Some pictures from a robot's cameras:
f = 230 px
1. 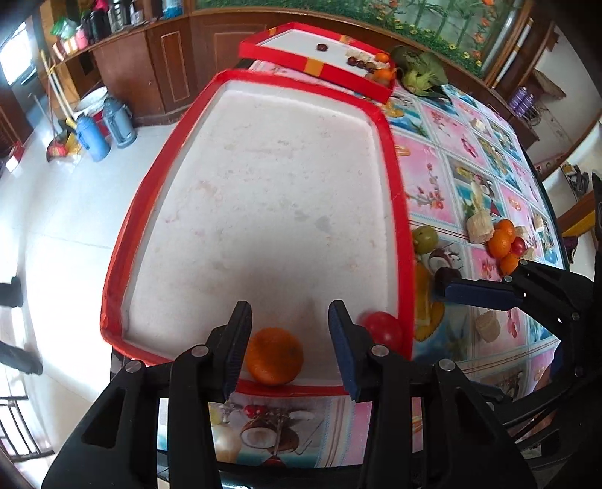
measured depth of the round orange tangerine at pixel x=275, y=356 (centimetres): 11.4
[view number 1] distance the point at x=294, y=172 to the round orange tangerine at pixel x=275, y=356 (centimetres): 15.2
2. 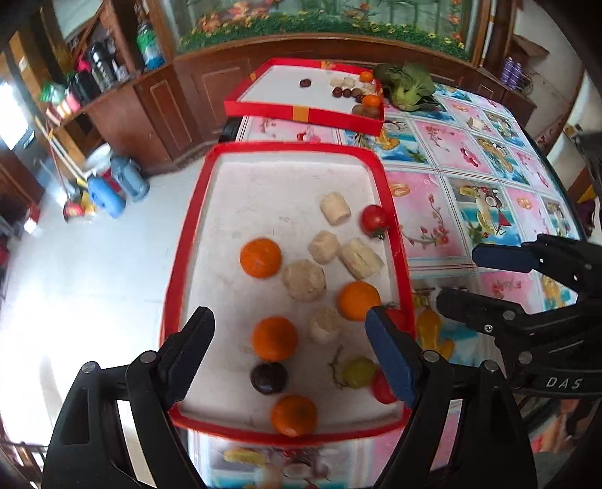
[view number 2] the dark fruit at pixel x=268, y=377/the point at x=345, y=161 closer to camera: dark fruit at pixel x=268, y=377
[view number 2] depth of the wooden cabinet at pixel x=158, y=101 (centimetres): 97.0
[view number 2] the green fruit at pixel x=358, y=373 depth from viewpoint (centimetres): 15.4
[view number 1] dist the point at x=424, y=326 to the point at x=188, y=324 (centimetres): 18.8
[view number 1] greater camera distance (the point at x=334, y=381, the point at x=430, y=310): point at x=430, y=310
